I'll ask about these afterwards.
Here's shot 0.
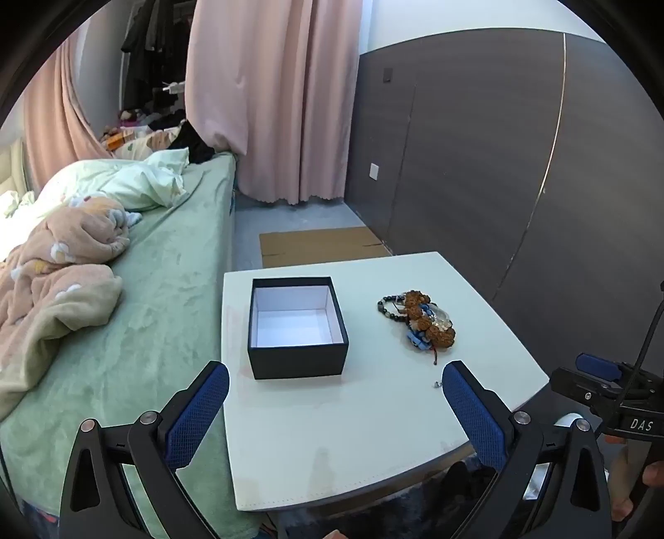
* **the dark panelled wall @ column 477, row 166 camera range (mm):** 717
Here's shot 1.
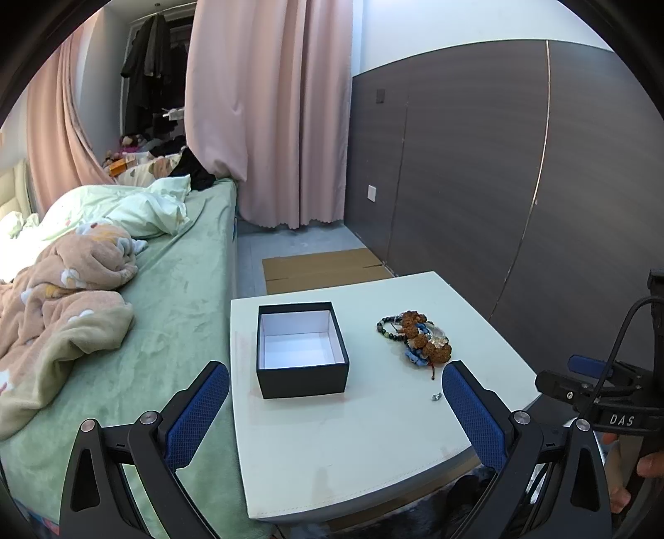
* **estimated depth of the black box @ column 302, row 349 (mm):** 364
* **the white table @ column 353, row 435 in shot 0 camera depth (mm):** 232
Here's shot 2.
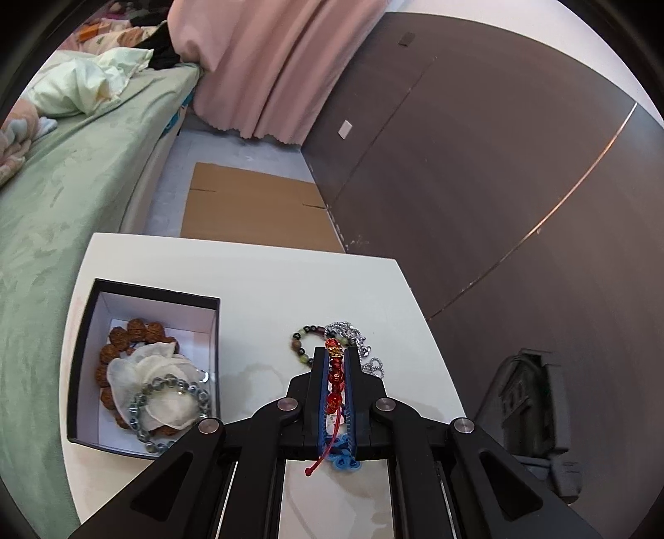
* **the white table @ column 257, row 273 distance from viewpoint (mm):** 278
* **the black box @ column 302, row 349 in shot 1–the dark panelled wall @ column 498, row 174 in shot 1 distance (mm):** 793
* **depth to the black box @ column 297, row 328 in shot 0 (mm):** 342
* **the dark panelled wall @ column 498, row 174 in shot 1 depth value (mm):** 646
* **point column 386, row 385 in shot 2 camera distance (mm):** 269
